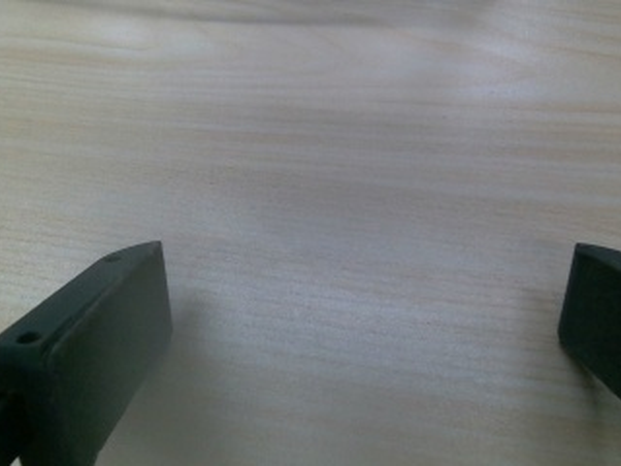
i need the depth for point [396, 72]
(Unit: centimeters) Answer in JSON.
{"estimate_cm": 13.6}

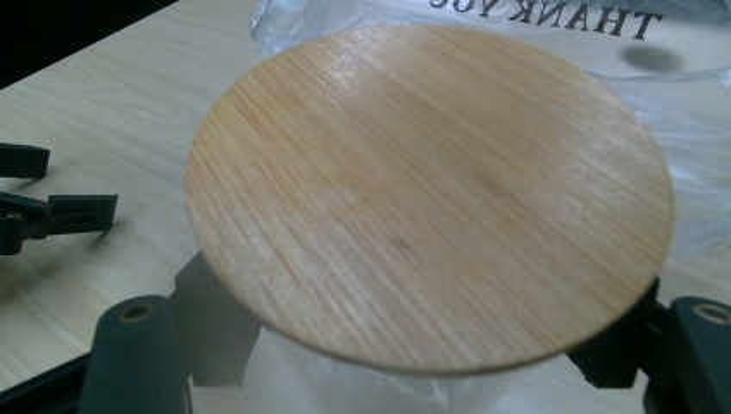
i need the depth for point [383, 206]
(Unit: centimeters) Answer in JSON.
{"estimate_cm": 7.2}

